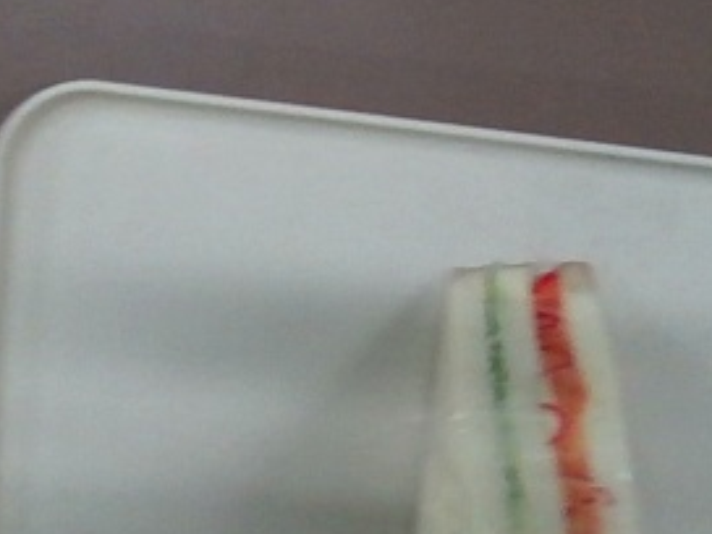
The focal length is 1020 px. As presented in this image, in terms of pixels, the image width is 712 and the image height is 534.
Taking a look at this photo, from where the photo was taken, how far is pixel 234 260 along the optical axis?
1.149 ft

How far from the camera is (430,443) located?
357mm

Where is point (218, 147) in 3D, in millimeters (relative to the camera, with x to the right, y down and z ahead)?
(-47, -40, 344)

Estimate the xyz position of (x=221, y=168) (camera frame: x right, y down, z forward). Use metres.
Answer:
(-0.046, -0.033, 0.345)

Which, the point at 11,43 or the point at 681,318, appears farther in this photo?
the point at 681,318

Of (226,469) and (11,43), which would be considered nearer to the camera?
(11,43)

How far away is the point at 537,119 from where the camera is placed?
351mm

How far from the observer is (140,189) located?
0.344 metres

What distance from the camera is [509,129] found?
13.84 inches

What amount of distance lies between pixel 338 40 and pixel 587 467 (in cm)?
16.0

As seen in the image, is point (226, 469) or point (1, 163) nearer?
point (1, 163)

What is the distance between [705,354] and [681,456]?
38 mm

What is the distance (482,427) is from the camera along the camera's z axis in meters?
0.323

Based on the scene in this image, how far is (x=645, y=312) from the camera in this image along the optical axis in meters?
0.362

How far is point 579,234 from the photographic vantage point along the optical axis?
14.03 inches

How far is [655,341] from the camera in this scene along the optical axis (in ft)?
1.194

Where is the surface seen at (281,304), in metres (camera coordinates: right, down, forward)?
(-0.026, 0.014, 0.354)

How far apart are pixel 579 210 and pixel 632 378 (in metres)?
0.063

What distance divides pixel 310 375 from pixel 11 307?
107 millimetres

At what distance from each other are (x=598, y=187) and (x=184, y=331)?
0.150 meters
